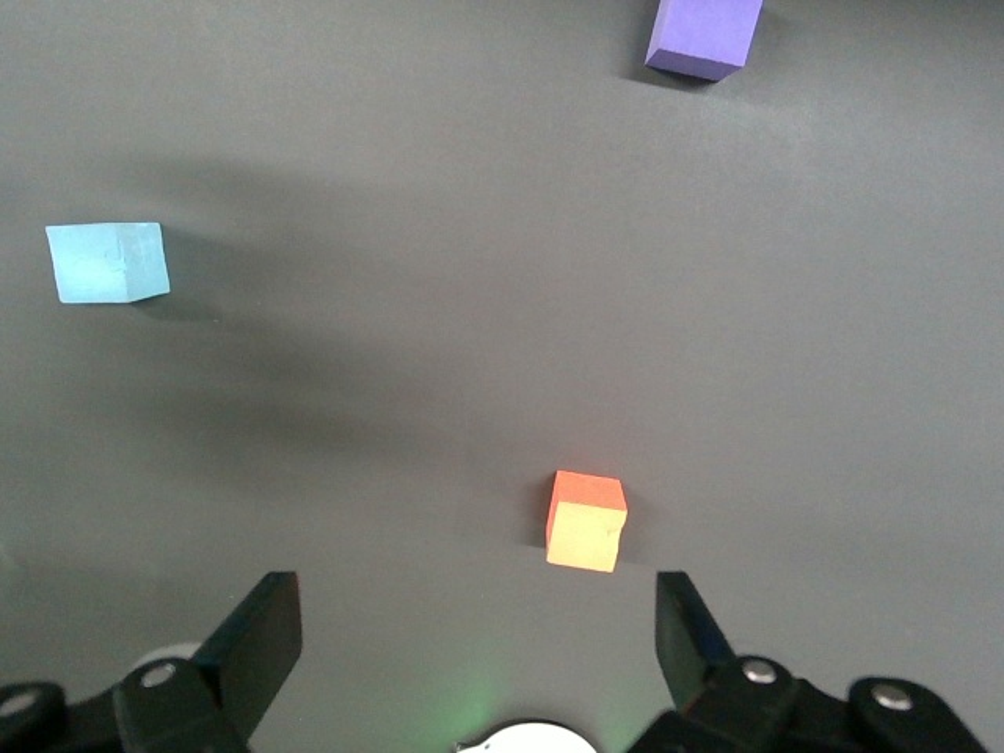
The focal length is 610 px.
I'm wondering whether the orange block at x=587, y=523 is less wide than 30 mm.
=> No.
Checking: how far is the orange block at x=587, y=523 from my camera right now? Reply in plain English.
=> The z-distance from the camera to the orange block at x=587, y=523 is 52.7 cm.
